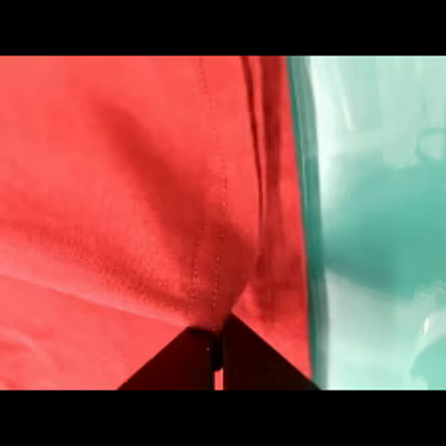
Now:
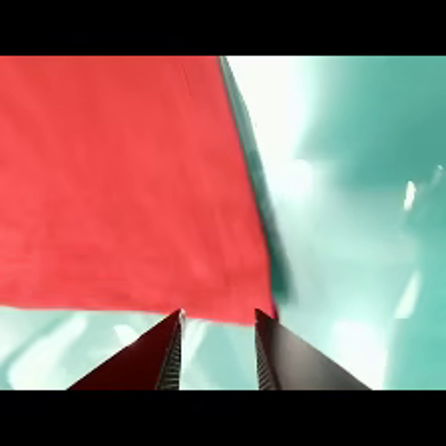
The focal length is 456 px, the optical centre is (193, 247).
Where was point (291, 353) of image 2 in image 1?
on the gripper
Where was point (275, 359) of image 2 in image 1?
on the gripper
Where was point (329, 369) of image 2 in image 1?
on the gripper
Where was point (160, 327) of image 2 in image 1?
on the gripper
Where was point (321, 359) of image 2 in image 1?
on the gripper
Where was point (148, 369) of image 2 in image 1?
on the gripper
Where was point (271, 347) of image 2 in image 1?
on the gripper
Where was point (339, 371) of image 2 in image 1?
on the gripper
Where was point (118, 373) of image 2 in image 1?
on the gripper
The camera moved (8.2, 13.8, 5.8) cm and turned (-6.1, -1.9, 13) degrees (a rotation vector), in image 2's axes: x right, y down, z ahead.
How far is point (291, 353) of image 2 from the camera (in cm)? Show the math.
Match in image 1: it moves with the camera, so can't triangulate
Depth ≈ 12.6 cm
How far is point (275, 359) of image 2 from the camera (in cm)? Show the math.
Match in image 1: it moves with the camera, so can't triangulate
Depth ≈ 12.8 cm
